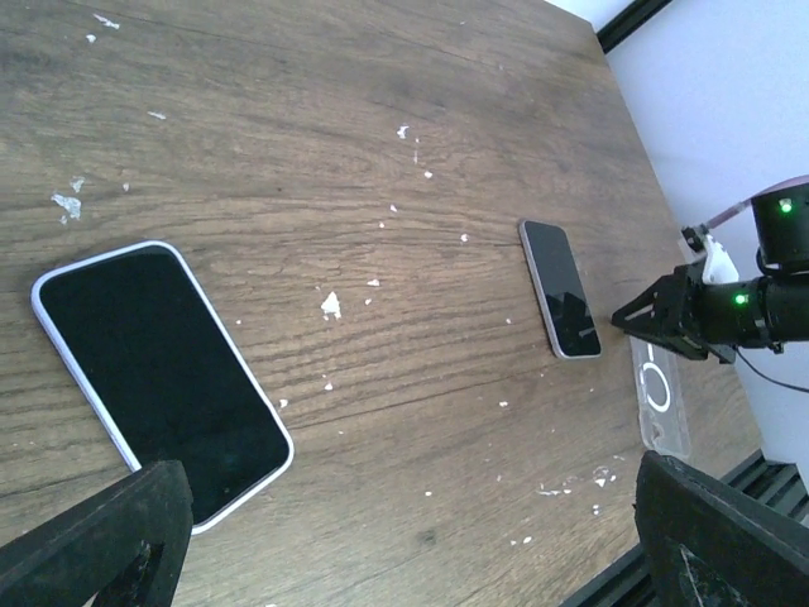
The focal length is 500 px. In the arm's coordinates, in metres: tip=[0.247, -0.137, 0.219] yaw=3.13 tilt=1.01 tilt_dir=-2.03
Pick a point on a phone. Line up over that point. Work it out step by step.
Phone: at (130, 321)
Going straight down, the gripper lands at: (184, 519)
Error right in the image ≈ -0.045 m
Error up in the image ≈ 0.094 m
Image right, in the arm's axes = (cos(yaw), sin(yaw)) = (cos(3.13), sin(3.13)) = (-1.000, 0.012)
Image up, in the arm's axes = (-sin(yaw), cos(yaw)) = (-0.012, -1.000)
Move = error right · image right + error up · image up = -0.045 · (-1.000, 0.012) + 0.094 · (-0.012, -1.000) = (0.044, -0.095) m
Target = tip + move = (0.247, -0.137) + (0.044, -0.095) = (0.291, -0.232) m
Distance to move = √(0.044² + (-0.095)²) = 0.105 m
Lined up already (within 0.02 m)? 0.105 ≥ 0.02, so no
